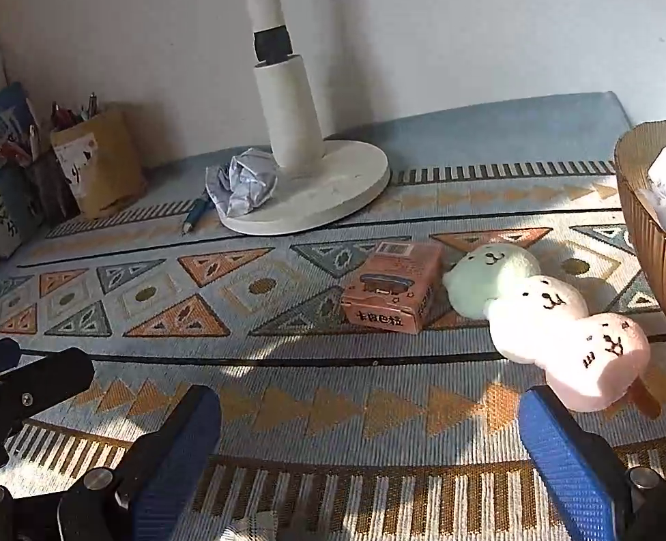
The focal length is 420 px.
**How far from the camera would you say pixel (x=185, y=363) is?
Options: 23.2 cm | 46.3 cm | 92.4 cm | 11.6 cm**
23.2 cm

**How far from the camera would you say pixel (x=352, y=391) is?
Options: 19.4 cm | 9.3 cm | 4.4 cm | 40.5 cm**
19.4 cm

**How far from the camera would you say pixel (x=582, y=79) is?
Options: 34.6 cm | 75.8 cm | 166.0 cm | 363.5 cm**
34.6 cm

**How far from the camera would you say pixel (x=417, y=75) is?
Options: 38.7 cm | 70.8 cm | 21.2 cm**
38.7 cm

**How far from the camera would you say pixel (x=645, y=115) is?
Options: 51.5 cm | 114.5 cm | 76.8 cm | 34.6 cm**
34.6 cm

